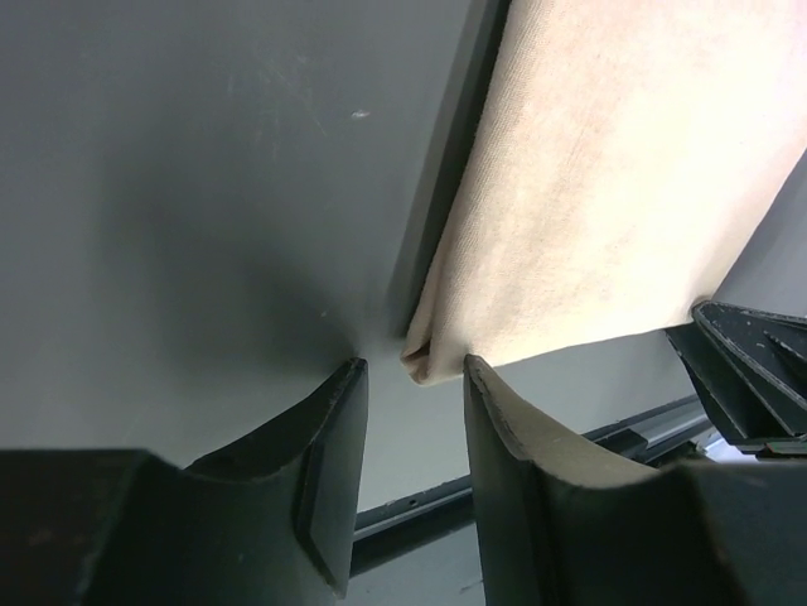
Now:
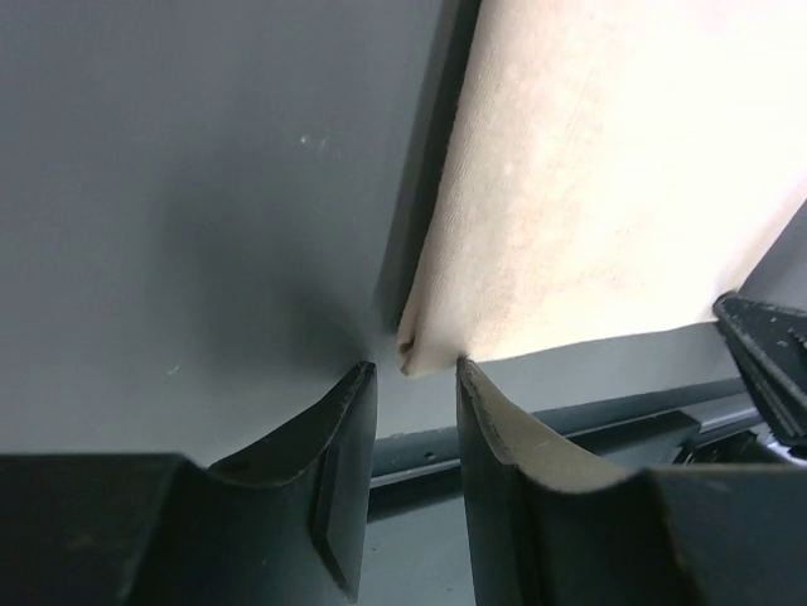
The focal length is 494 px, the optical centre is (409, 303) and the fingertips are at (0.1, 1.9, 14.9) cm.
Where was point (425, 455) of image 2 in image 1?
[409, 502]
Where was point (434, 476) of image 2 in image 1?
[420, 519]
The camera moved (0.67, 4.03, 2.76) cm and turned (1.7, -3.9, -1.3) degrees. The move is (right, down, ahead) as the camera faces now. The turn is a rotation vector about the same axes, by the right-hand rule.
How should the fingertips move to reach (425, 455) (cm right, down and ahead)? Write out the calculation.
Match in image 1: (409, 502)
Lens distortion: small
Without the rotation = (409, 502) rotated by (-1.7, 3.9, 1.3) degrees = (438, 520)
Parallax in y = 520 - 455 = 65 px
Pixels from centre = 520 - 303 = 217 px
Depth = (focal length * move down - pixels from centre * move ahead) / parallax = (494 * 4.03 - 217 * 2.76) / 65 = (1990.82 - 598.92) / 65 = 1391.9 / 65 = 21.4 cm
Right of the camera = (x - centre x) * depth / focal length = (425 - 409) * 21.4 / 494 = 0.7 cm
Down from the camera = (y - centre y) * depth / focal length = (455 - 303) * 21.4 / 494 = 6.6 cm
From the fingertips = (right, down, depth) - fingertips = (0.7, 6.6, 21.4) - (0.1, 1.9, 14.9) = (0.6, 4.7, 6.5) cm
Between the fingers? no
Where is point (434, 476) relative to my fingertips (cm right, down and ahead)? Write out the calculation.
Match in image 1: (420, 519)
Lens distortion: small
Without the rotation = (420, 519) rotated by (-1.7, 3.9, 1.3) degrees = (449, 538)
Parallax in y = 538 - 476 = 62 px
Pixels from centre = 538 - 303 = 235 px
Depth = (focal length * move down - pixels from centre * move ahead) / parallax = (494 * 4.03 - 235 * 2.76) / 62 = (1990.82 - 648.6) / 62 = 1342.22 / 62 = 21.6 cm
Right of the camera = (x - centre x) * depth / focal length = (434 - 409) * 21.6 / 494 = 1.1 cm
Down from the camera = (y - centre y) * depth / focal length = (476 - 303) * 21.6 / 494 = 7.6 cm
From the fingertips = (right, down, depth) - fingertips = (1.1, 7.6, 21.6) - (0.1, 1.9, 14.9) = (1.0, 5.7, 6.7) cm
Between the fingers? no
